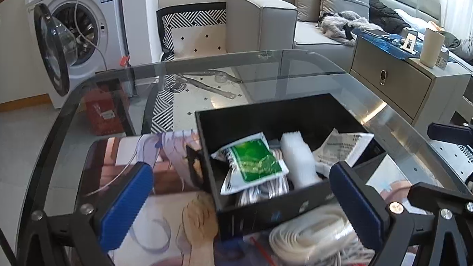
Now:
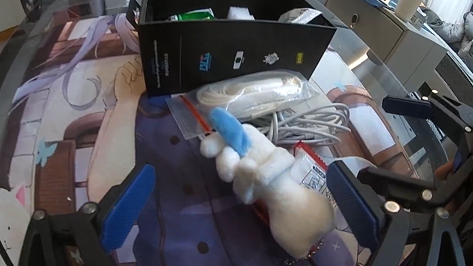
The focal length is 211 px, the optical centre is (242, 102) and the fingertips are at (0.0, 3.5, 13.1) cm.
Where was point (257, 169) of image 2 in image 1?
out of view
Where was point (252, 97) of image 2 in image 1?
[322, 248]
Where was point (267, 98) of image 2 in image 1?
[333, 244]
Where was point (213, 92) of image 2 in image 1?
[288, 245]
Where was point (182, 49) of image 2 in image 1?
[257, 216]
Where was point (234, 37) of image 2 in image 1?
[302, 196]
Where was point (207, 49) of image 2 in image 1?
[278, 209]
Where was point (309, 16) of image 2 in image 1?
[363, 144]
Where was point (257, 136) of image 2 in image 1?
out of view
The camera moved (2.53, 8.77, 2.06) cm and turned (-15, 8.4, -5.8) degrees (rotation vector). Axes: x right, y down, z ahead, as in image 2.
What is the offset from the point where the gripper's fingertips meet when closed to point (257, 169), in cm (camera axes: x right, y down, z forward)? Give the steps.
In image 1: out of view, so can't triangulate
Estimated depth: about 10.0 cm
Right of the camera: about 0.8 cm
Down from the camera: about 3.3 cm
Offset = (right, down, depth) - fingertips = (0.8, 3.3, 10.0) - (0.0, 3.5, 13.1) = (0.8, -0.2, -3.1) cm
Between the fingers? maybe
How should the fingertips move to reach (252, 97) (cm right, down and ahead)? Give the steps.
In image 1: (322, 248)
Lens distortion: too large to triangulate
Estimated depth: about 14.5 cm
Right of the camera = (x - centre x) * depth / focal length = (252 - 242) * 14.5 / 211 = 0.7 cm
Down from the camera = (y - centre y) * depth / focal length = (97 - 102) * 14.5 / 211 = -0.3 cm
Offset = (right, down, depth) - fingertips = (0.7, -0.3, 14.5) - (0.0, 3.5, 13.1) = (0.7, -3.8, 1.4) cm
Between the fingers? no
